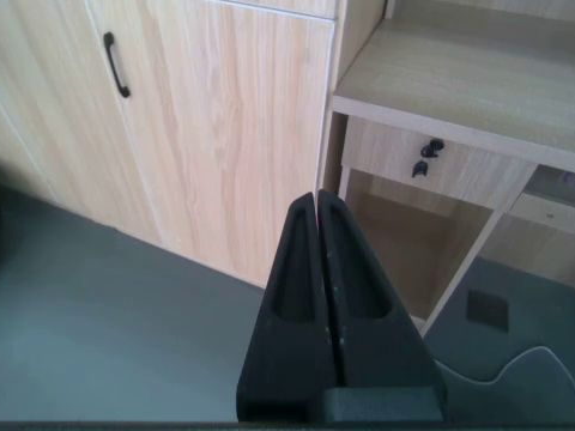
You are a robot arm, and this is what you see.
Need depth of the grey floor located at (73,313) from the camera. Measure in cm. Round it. 107 cm, roughly.
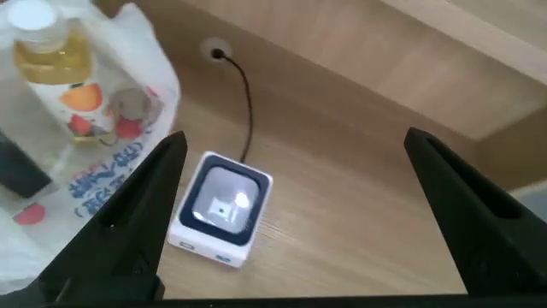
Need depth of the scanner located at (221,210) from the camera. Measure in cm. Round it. 32 cm, roughly.
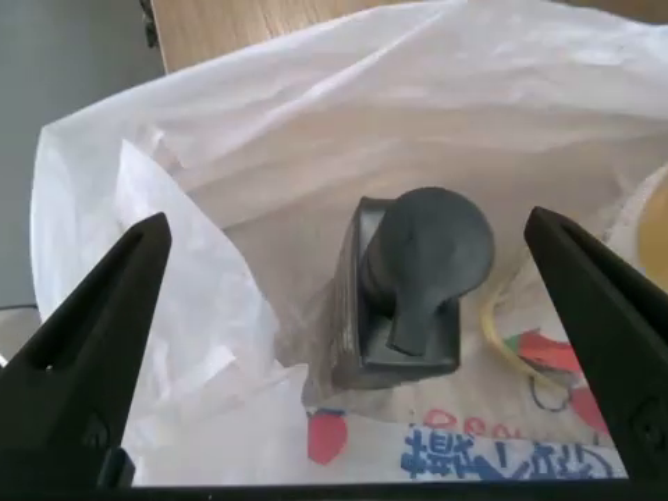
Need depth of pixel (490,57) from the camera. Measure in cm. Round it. 18 cm, roughly.
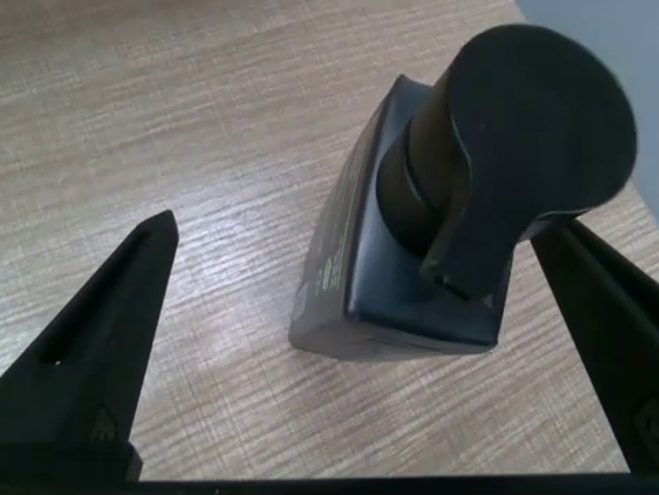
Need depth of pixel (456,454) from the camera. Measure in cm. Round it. 18 cm, roughly.
